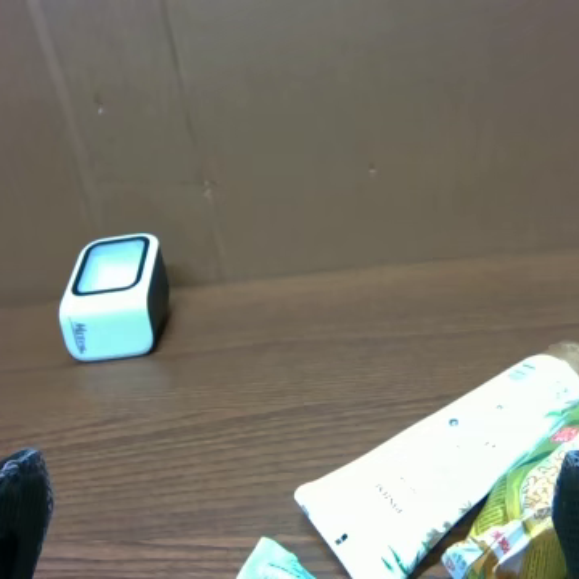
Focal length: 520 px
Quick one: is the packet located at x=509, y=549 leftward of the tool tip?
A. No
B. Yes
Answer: A
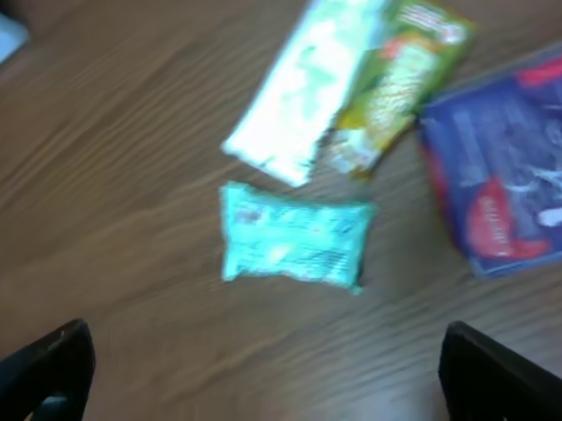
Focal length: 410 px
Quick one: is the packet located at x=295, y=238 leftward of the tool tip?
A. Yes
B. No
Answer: B
